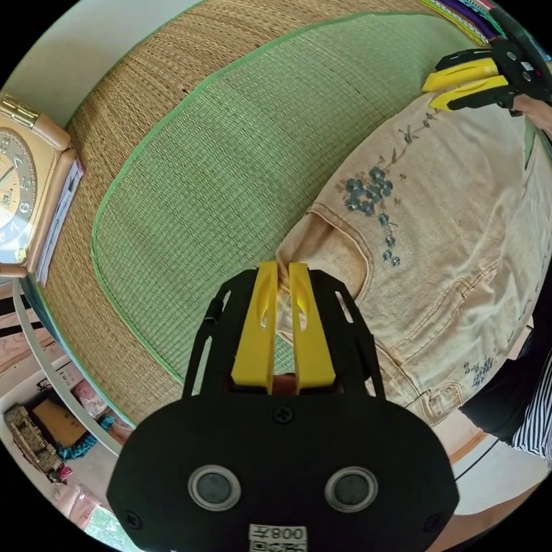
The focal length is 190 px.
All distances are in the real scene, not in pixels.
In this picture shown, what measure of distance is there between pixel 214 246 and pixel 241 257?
37 millimetres

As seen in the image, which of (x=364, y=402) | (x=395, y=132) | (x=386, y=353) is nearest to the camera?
(x=364, y=402)

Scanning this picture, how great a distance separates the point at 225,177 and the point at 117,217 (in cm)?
17.6

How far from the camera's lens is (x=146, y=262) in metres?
0.235

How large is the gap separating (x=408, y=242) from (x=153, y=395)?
497mm

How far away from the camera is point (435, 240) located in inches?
8.00

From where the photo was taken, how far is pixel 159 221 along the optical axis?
0.223 m

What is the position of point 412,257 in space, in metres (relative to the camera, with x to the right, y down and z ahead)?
(0.179, -0.024, 0.213)

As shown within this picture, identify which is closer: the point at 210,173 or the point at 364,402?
the point at 364,402

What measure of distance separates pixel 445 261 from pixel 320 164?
0.223 m

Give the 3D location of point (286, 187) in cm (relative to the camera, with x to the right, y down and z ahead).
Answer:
(1.2, -10.6, 21.6)

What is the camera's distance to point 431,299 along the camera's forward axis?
220 millimetres

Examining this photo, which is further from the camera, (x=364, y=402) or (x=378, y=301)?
(x=378, y=301)

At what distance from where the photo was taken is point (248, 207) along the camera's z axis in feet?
0.726

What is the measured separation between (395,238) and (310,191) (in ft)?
0.399

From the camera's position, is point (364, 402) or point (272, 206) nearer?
point (364, 402)

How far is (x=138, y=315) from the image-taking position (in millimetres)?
251

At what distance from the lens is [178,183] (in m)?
0.212

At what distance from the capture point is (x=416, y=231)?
203 millimetres

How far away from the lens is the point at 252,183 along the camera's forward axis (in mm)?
215

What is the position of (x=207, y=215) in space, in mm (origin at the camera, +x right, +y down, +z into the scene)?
(-85, -74, 223)

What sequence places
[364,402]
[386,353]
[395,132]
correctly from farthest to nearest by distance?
[386,353] → [395,132] → [364,402]

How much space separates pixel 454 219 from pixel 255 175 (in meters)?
0.288
